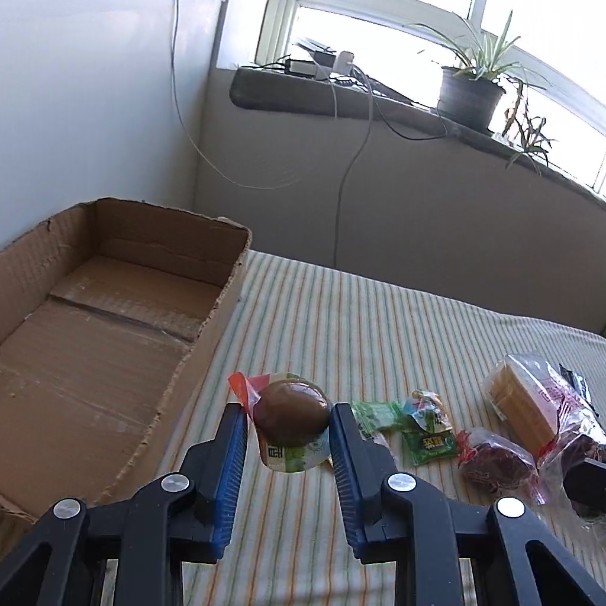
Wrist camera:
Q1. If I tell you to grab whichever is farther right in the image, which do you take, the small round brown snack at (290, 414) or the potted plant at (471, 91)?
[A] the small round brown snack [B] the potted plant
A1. B

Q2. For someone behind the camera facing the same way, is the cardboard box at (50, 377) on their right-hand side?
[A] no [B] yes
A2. A

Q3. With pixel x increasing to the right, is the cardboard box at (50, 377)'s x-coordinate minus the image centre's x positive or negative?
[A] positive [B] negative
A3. B

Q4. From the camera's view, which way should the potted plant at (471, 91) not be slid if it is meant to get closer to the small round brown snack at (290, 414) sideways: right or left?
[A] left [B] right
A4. B

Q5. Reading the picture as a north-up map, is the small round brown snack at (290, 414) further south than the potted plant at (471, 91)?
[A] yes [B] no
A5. A

